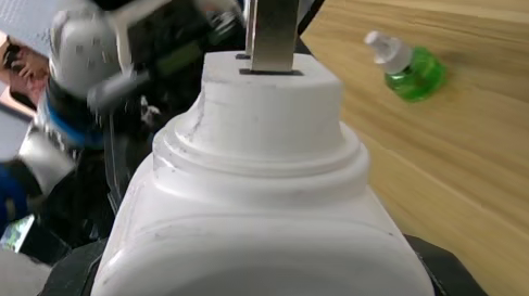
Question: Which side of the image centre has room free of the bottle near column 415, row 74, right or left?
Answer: left

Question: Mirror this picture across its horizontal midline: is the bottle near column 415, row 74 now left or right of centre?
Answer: right

